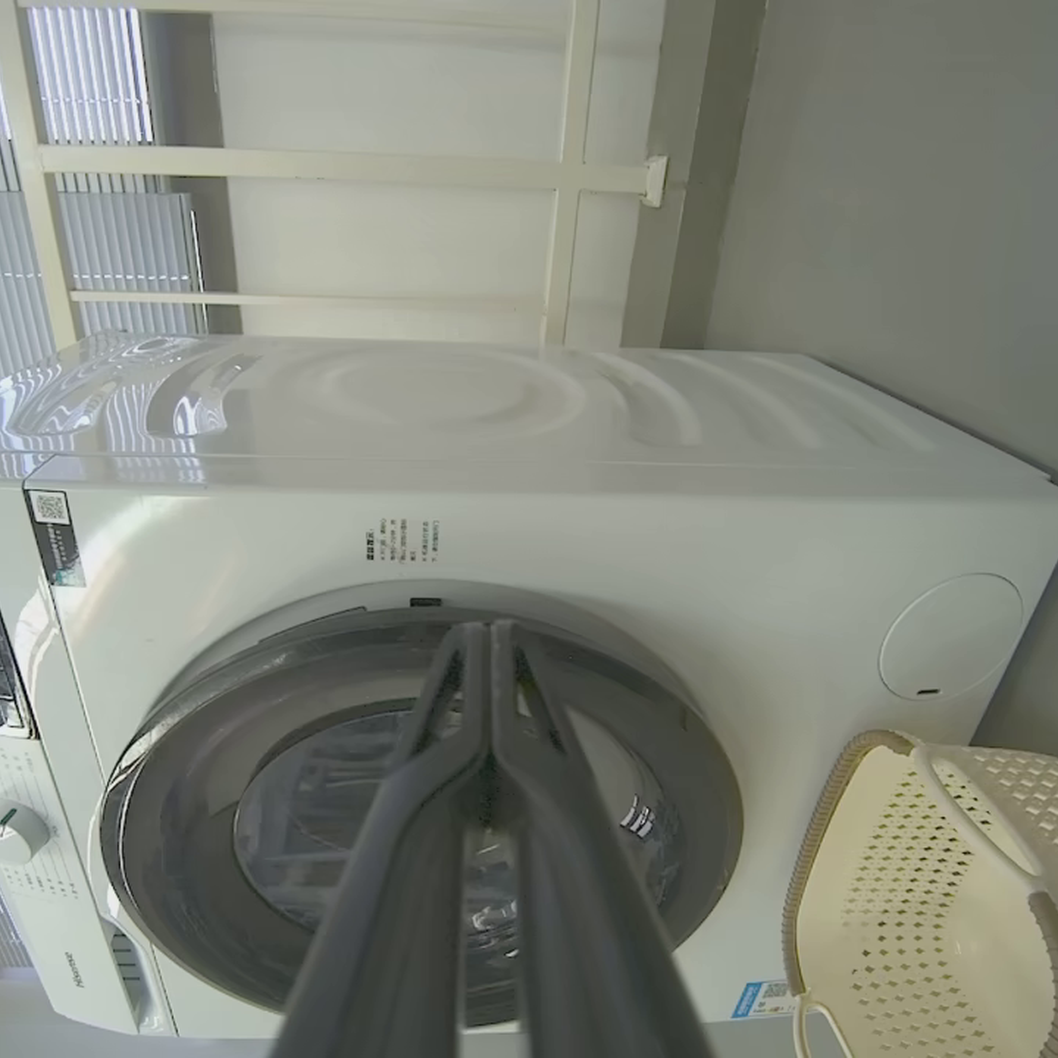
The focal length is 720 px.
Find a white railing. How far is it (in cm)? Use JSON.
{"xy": [567, 178], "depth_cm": 99.4}
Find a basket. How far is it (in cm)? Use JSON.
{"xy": [1005, 927], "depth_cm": 52.1}
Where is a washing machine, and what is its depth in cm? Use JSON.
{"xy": [196, 526], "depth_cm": 42.7}
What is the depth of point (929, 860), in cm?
53.7
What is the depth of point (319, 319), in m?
1.090
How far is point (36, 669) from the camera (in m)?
0.471
